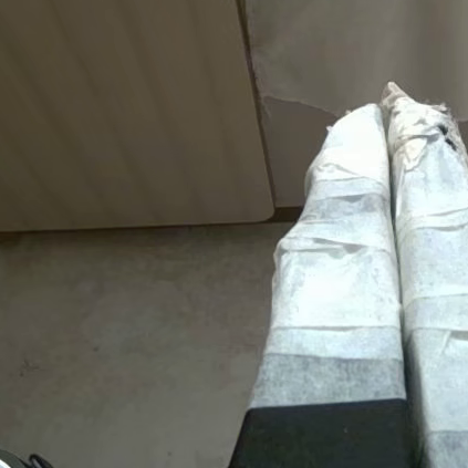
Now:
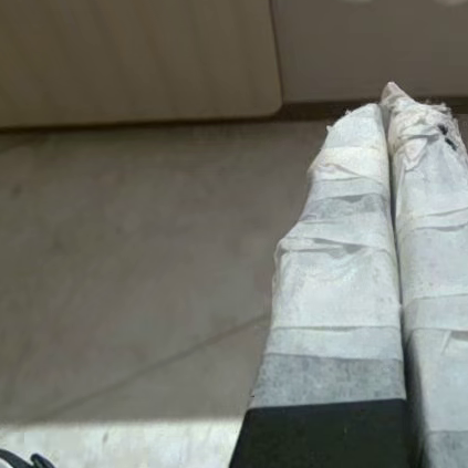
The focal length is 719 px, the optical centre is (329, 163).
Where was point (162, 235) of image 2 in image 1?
[142, 355]
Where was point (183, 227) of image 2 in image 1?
[165, 346]
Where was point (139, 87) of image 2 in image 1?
[117, 197]
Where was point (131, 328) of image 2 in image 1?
[106, 467]
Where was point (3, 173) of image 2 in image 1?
out of view
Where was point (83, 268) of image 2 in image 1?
[55, 394]
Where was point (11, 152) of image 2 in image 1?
out of view
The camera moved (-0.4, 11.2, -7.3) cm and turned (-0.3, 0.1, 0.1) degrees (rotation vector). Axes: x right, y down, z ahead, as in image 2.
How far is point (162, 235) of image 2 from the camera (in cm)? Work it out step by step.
Same point in image 1: (142, 355)
Lens distortion: small
Corrected for the turn = (142, 355) rotated by (0.3, -0.1, -0.1) degrees = (141, 351)
Shift in y = 351 - 235 = 116 px
Pixels from centre = 351 - 163 = 188 px
Depth = (focal length * move down - pixels from centre * move ahead) / shift = (719 * 11.2 - 188 * (-7.3)) / 116 = (8052.8 - (-1372.4)) / 116 = 9425.2 / 116 = 81.3 cm
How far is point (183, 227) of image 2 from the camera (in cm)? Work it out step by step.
Same point in image 1: (165, 346)
Lens distortion: small
Corrected for the turn = (165, 346) rotated by (0.3, -0.1, -0.1) degrees = (164, 342)
Shift in y = 342 - 227 = 115 px
Pixels from centre = 342 - 163 = 179 px
Depth = (focal length * move down - pixels from centre * move ahead) / shift = (719 * 11.2 - 179 * (-7.3)) / 115 = (8052.8 - (-1306.7)) / 115 = 9359.5 / 115 = 81.4 cm
